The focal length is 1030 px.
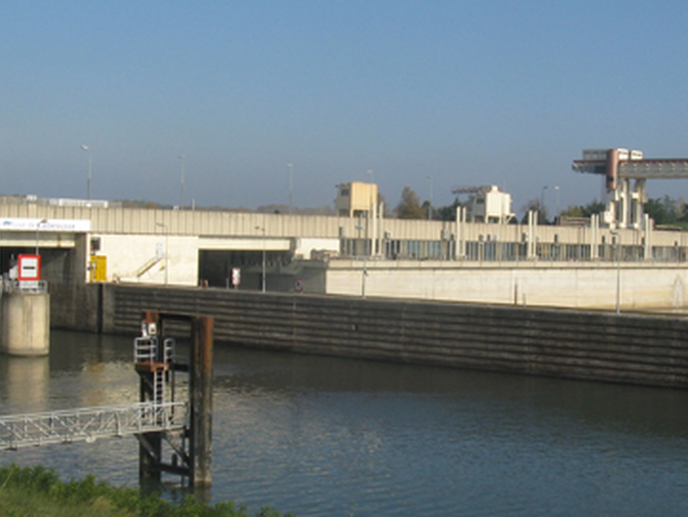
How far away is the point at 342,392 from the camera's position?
3549 centimetres

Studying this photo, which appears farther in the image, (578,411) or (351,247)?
(351,247)

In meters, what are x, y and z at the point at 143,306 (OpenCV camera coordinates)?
(-9.67, 2.34, 50.57)

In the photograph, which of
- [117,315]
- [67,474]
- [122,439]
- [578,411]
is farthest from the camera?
[117,315]

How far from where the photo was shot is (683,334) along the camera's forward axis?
120 feet

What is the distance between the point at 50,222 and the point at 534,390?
2716 cm

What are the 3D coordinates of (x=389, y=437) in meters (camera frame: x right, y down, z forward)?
(1.21, 4.73, 27.00)

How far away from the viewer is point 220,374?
128 feet

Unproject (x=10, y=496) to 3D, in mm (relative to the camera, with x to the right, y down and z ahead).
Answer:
(-4622, 3317, 14526)

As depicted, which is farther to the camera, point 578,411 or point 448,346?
point 448,346

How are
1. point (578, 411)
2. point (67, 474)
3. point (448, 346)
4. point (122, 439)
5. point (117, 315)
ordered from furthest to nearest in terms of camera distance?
point (117, 315)
point (448, 346)
point (578, 411)
point (122, 439)
point (67, 474)

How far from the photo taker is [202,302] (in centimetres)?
4974

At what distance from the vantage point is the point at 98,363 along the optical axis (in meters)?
41.9

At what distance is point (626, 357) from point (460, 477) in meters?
17.2

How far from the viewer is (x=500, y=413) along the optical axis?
3141cm

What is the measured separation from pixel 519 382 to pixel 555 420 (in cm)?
817

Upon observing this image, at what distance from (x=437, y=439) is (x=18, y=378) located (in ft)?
57.5

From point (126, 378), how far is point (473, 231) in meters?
41.1

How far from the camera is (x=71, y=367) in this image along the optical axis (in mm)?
40808

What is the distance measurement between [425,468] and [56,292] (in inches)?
1396

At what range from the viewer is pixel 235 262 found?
6728cm

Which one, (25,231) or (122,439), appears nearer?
(122,439)

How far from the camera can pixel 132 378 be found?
37.5 m
